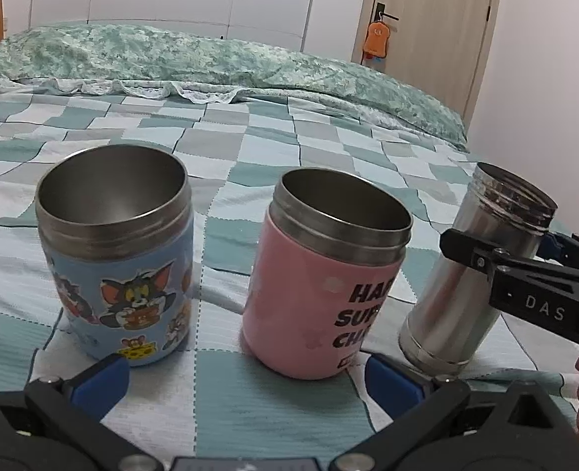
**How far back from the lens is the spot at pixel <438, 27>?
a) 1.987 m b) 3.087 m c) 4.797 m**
a) 1.987 m

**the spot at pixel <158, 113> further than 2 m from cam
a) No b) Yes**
a) No

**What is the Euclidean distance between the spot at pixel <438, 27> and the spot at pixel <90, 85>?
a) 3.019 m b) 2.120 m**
b) 2.120 m

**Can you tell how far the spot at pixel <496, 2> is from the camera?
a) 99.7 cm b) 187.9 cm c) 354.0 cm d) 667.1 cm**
b) 187.9 cm

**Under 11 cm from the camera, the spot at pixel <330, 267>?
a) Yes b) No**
b) No

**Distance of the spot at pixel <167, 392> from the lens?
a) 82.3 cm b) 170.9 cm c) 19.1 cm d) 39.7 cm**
c) 19.1 cm

